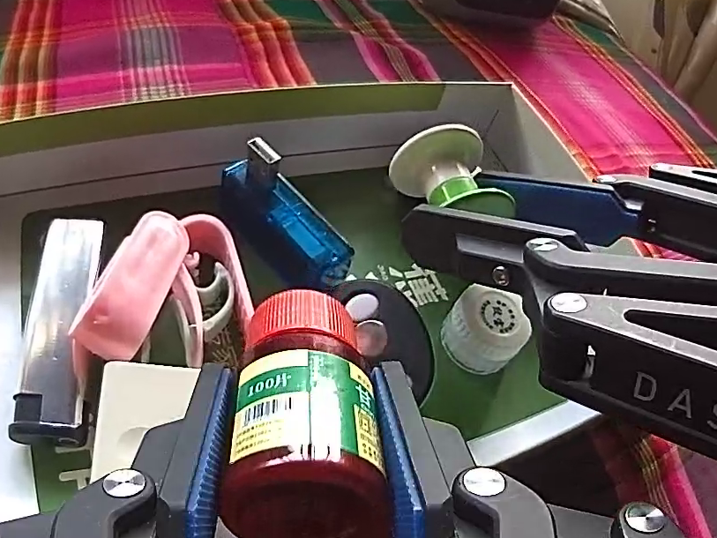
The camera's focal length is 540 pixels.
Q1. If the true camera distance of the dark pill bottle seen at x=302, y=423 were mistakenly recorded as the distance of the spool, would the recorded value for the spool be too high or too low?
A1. Too low

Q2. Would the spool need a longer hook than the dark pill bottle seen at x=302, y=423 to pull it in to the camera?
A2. Yes

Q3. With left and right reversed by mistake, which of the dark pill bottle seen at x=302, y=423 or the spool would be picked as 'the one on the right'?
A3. The dark pill bottle

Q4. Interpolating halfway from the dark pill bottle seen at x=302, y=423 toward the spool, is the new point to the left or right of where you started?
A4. Right

